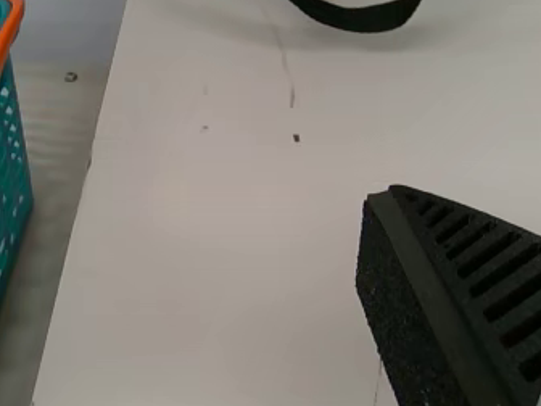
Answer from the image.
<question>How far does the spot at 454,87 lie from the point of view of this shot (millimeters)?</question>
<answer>About 437 millimeters.</answer>
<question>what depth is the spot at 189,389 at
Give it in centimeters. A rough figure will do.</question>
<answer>Around 30 centimeters.</answer>
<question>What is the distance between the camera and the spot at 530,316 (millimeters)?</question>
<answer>Around 88 millimeters.</answer>
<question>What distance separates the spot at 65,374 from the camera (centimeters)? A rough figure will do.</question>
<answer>The depth is 30 centimeters.</answer>
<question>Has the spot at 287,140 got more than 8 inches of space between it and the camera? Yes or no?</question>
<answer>yes</answer>
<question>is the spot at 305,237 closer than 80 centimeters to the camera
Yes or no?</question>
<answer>yes</answer>
